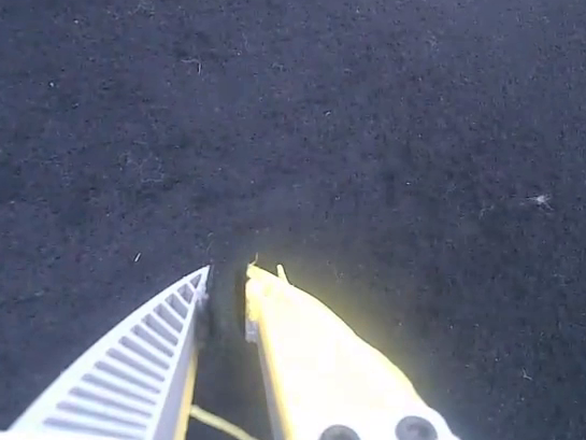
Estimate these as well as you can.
closer: the point at [159, 13] or the point at [162, 251]: the point at [162, 251]
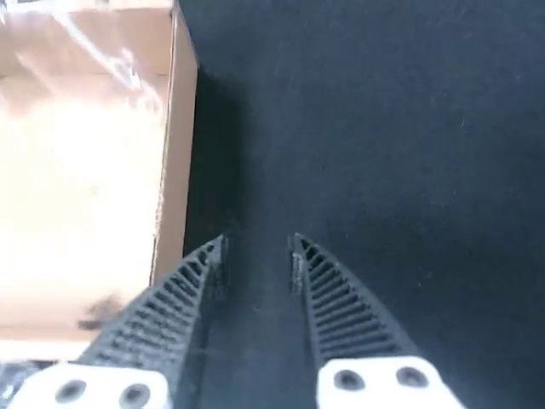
closer: the point at [359, 375] or the point at [486, 122]: the point at [359, 375]
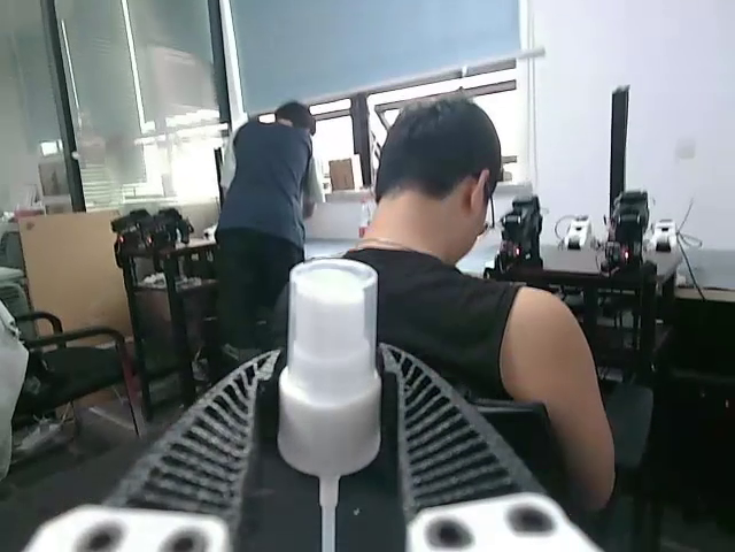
closer: the point at [26, 408] or the point at [106, 424]: the point at [26, 408]
